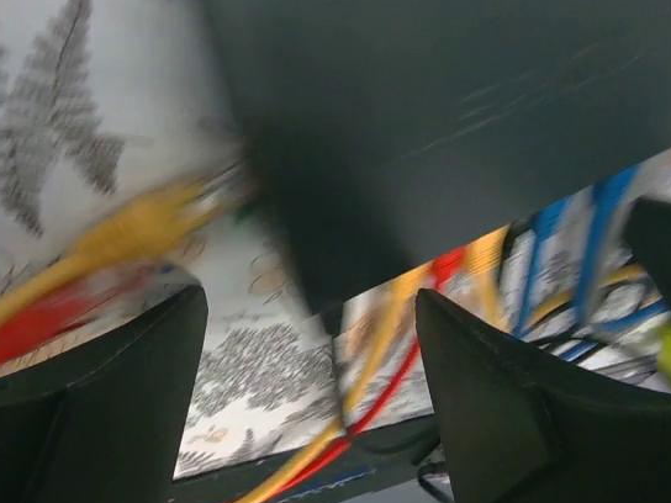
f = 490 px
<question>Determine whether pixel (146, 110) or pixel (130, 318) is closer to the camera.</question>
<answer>Pixel (146, 110).</answer>
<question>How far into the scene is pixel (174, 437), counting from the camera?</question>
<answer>0.12 m.</answer>
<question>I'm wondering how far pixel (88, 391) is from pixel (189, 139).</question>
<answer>0.06 m.</answer>
